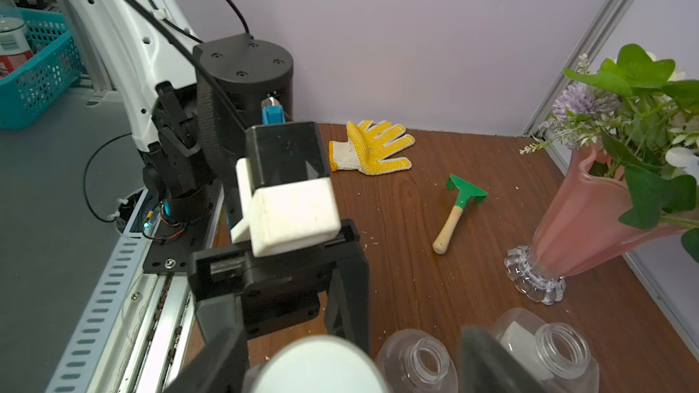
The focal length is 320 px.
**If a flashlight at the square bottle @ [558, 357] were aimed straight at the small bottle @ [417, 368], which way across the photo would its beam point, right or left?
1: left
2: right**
1: left

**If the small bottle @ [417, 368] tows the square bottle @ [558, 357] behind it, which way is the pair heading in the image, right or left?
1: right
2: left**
2: left

